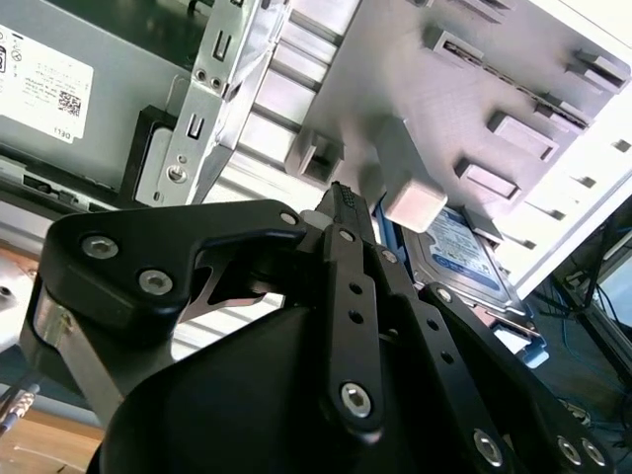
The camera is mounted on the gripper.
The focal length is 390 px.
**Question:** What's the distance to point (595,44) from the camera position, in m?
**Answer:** Close to 0.295 m.

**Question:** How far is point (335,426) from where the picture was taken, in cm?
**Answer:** Somewhere near 6.1 cm.

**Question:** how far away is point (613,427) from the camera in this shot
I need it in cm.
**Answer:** It's roughly 185.0 cm from the lens.

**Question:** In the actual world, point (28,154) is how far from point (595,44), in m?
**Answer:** My estimate is 0.388 m.

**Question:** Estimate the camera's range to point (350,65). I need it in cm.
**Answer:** That's 31.3 cm.

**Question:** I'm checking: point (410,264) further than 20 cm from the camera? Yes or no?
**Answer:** Yes.

